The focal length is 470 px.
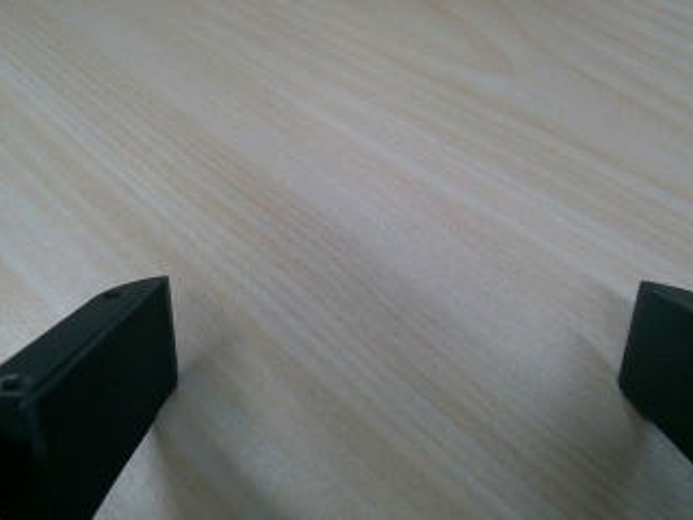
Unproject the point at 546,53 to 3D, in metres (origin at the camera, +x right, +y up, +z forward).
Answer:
(0.061, 0.063, 0.142)

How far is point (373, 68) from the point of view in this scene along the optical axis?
13.9 centimetres

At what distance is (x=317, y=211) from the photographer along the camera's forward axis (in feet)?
0.380

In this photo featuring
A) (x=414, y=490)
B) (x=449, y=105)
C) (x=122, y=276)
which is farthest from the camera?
(x=449, y=105)

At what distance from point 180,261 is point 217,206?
0.016m

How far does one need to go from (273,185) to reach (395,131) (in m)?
0.036

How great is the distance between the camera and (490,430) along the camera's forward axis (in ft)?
0.303

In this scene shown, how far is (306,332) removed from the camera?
101 millimetres

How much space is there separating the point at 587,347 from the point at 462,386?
0.095 ft

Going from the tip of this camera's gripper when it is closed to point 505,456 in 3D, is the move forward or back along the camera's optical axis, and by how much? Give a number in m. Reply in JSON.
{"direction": "back", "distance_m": 0.022}

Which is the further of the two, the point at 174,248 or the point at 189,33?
the point at 189,33

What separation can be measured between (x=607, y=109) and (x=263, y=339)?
0.372 feet

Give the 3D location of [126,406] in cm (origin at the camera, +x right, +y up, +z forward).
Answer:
(-3.2, -2.1, 6.9)

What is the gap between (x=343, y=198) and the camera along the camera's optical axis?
0.117m

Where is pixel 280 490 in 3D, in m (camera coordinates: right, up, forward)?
(-0.012, -0.043, 0.087)

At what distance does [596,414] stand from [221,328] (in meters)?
0.079

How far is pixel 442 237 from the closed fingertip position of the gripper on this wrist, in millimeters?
18

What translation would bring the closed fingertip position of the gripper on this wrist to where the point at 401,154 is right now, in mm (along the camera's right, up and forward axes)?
(5, 34, 11)

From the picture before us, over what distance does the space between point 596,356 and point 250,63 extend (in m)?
0.120

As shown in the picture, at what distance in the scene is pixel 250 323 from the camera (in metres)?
0.102

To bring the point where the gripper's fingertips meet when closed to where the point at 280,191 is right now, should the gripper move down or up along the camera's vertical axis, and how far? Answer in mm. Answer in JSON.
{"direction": "up", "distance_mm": 24}

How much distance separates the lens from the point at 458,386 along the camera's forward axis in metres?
0.096

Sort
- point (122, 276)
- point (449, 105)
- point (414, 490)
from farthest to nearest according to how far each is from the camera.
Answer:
point (449, 105) > point (122, 276) > point (414, 490)

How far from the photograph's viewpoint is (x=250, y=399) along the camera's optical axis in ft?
0.312

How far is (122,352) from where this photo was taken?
0.223 ft

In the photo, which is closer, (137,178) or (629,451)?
(629,451)
